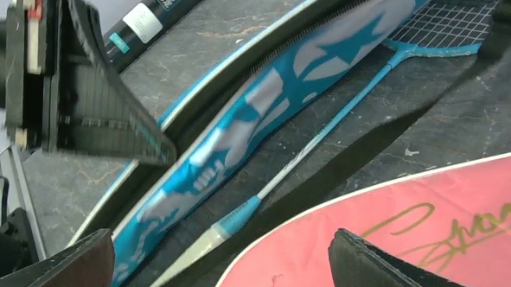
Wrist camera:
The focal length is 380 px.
Q1. distance gripper fingertips→the blue racket at 239,216? Answer in a sentence.
A1. Distance is 189 mm.

